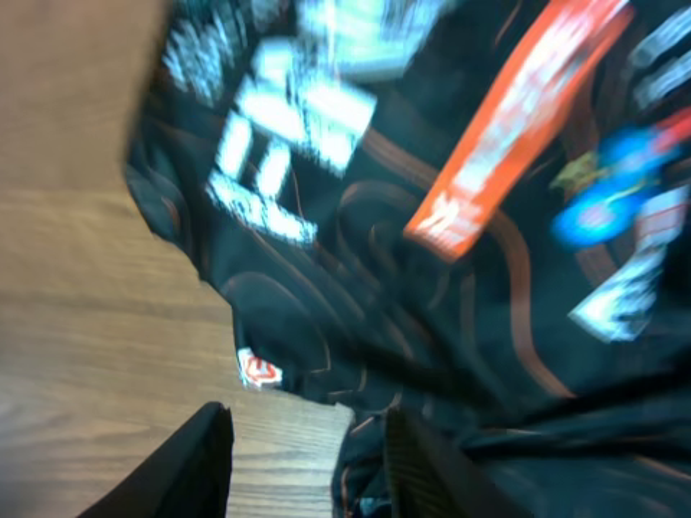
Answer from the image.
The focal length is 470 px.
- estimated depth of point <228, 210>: 200mm
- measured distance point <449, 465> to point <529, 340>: 154mm
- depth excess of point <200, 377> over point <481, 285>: 103mm
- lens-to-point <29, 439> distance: 341mm
